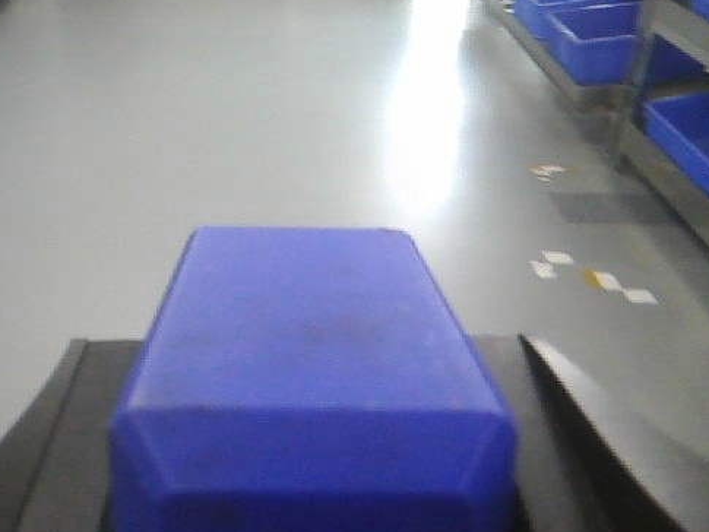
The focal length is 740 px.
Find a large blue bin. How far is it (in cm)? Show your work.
Position in the image: (312, 414)
Endpoints: (122, 396), (500, 396)
Size in pixels = 500 − 122 = 378 px
True size ≈ 3.9 cm
Distance = focal length × true size ÷ size in pixels = 740 × 3.9 ÷ 378 = 7.6 cm
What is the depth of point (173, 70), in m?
2.98
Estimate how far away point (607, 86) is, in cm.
238.5
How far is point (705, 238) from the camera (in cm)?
183.8
